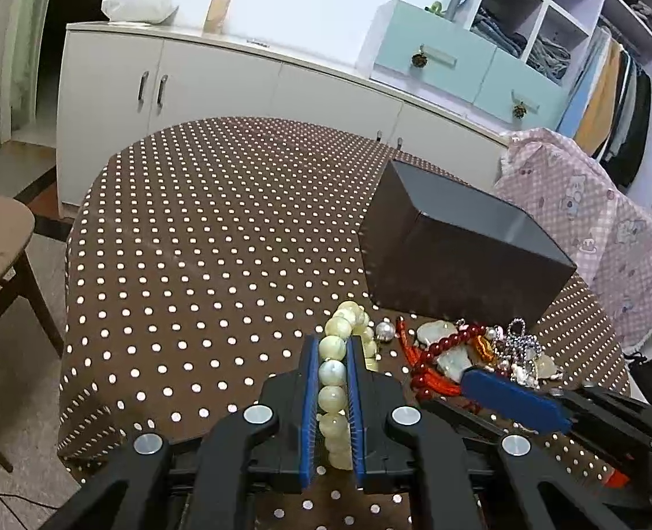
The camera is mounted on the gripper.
From where this photo was taken, how far away is the surface at (x=577, y=80) (inches)? No need to be exact. Number only.
Answer: 37
I need to know: is the surface at (x=148, y=234) over 10 in from the camera?
Answer: No
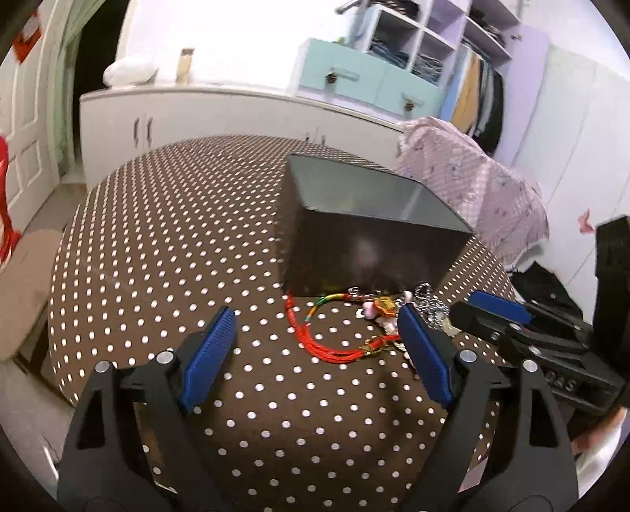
From where this photo was taken, how far away is the surface at (x=338, y=320) (inches)? No need to be exact. Number only.
Answer: 6
I need to know: is the surface at (x=425, y=217) over 10 in from the camera?
Answer: No
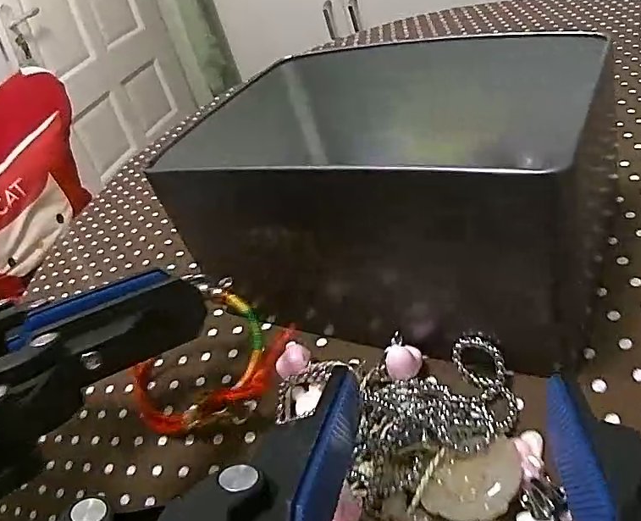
From where this photo was taken, how far away is the surface at (x=90, y=141) (inches)? No need to be exact. Number only.
Answer: 71
I need to know: is the surface at (x=265, y=121) over 10 in from the camera?
Answer: No
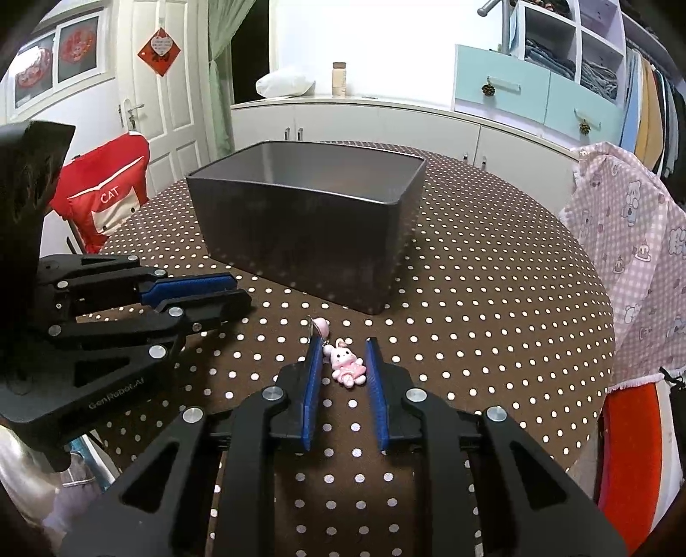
From where this photo was taken, how far away is the surface at (x=300, y=470) (inches)? No need to be exact. Number only.
Answer: 3
I need to know: is the surface at (x=427, y=426) over 1 in from the camera?
Answer: Yes
